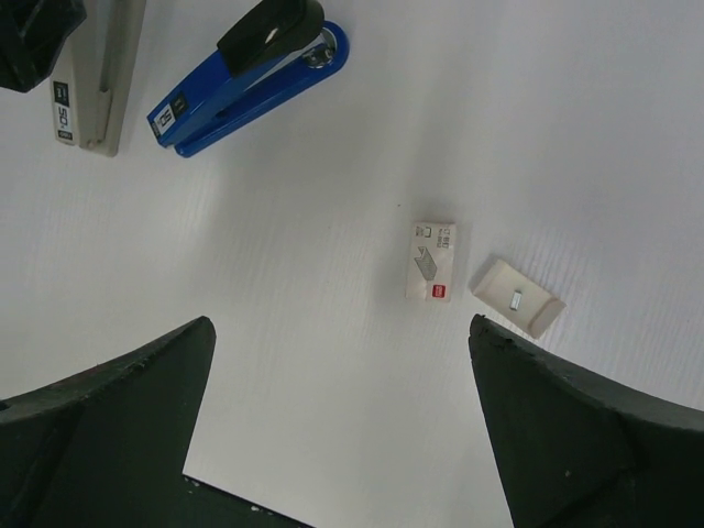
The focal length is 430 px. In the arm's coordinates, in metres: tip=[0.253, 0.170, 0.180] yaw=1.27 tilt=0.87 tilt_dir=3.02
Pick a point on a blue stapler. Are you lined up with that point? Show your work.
Blue stapler: at (282, 48)
Going straight down, the gripper lands at: (392, 289)
Gap right in the image: about -0.061 m
Gap up in the image: about 0.149 m
Image right, in the arm's axes = (cos(yaw), sin(yaw)) = (cos(1.27), sin(1.27)) = (0.296, 0.955)
Image up, in the arm's axes = (-sin(yaw), cos(yaw)) = (-0.955, 0.296)
Move = gap right * image right + gap up * image up = -0.061 * (0.296, 0.955) + 0.149 * (-0.955, 0.296) = (-0.160, -0.014) m
Target = tip + move = (0.253, 0.170) + (-0.160, -0.014) = (0.093, 0.156) m
Length of the move = sqrt((-0.160)^2 + (-0.014)^2) = 0.161 m
Lined up (within 0.02 m)? 0.161 >= 0.02, so no
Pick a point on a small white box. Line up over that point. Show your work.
Small white box: at (431, 259)
Going straight down, the gripper lands at: (392, 289)
Gap right in the image: about 0.028 m
Gap up in the image: about 0.022 m
Image right, in the arm's axes = (cos(yaw), sin(yaw)) = (cos(1.27), sin(1.27)) = (0.296, 0.955)
Image up, in the arm's axes = (-sin(yaw), cos(yaw)) = (-0.955, 0.296)
Move = gap right * image right + gap up * image up = 0.028 * (0.296, 0.955) + 0.022 * (-0.955, 0.296) = (-0.013, 0.033) m
Target = tip + move = (0.253, 0.170) + (-0.013, 0.033) = (0.240, 0.203) m
Length of the move = sqrt((-0.013)^2 + 0.033^2) = 0.035 m
Lined up already (within 0.02 m)? 0.035 >= 0.02, so no
